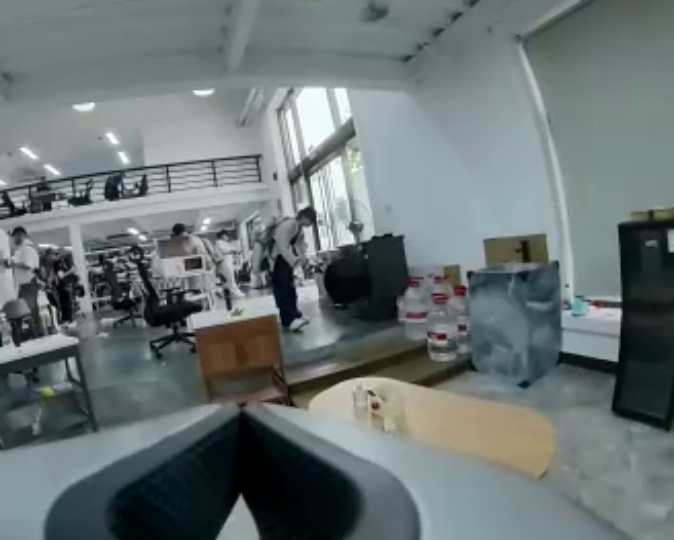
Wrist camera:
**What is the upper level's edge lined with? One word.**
Railing

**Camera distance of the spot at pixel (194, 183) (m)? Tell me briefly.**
Maybe 5.3 m.

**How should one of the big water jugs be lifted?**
Grip it firmly with both hands and keep it upright, as it may be heavy if full.

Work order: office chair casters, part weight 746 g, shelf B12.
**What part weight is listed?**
746 g

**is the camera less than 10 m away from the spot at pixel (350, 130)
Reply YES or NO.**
YES

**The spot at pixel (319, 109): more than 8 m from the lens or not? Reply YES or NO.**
NO

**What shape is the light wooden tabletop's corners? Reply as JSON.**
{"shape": "rounded"}

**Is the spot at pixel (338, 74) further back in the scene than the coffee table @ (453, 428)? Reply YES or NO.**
YES

